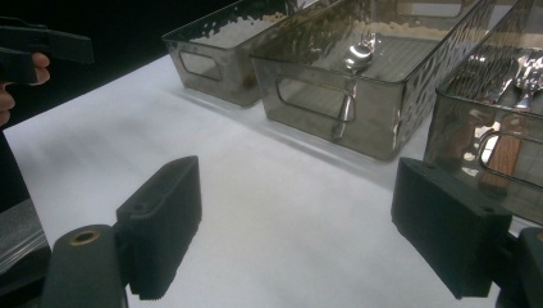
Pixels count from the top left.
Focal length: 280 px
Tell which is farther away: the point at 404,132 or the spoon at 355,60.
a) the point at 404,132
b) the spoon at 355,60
b
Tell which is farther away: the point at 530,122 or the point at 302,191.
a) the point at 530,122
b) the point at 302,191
b
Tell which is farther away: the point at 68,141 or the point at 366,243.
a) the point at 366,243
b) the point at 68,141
b
